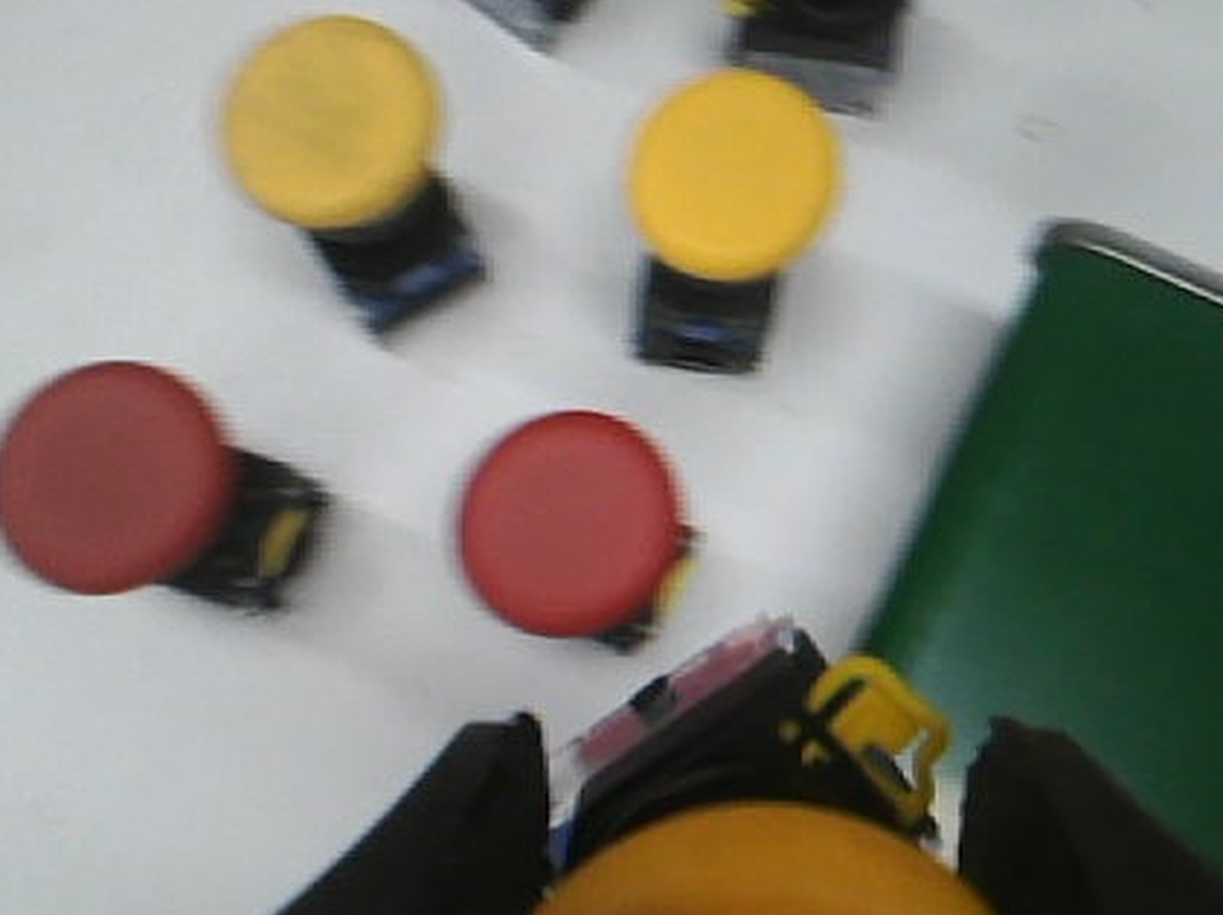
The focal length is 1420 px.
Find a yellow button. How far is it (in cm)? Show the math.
Position in the image: (733, 181)
Edges: (734, 71), (734, 280)
Span in the image = 280 - 71 = 209 px
True span: about 3.7 cm
Distance = focal length * true span / span in the image = 1420 * 3.7 / 209 = 25.1 cm
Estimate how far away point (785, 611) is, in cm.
30.3
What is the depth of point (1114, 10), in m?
0.337
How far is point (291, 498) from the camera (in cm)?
26.8
